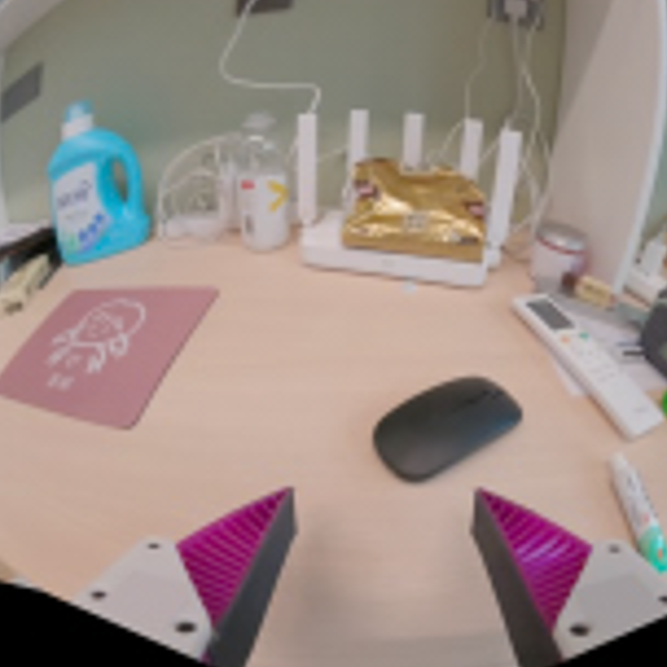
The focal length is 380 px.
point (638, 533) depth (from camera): 6.2 in
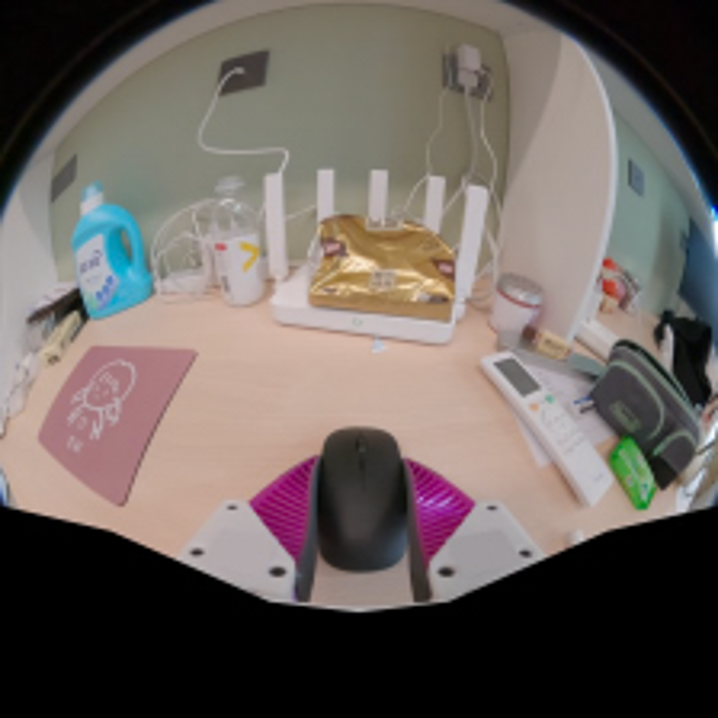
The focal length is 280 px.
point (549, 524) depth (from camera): 5.9 in
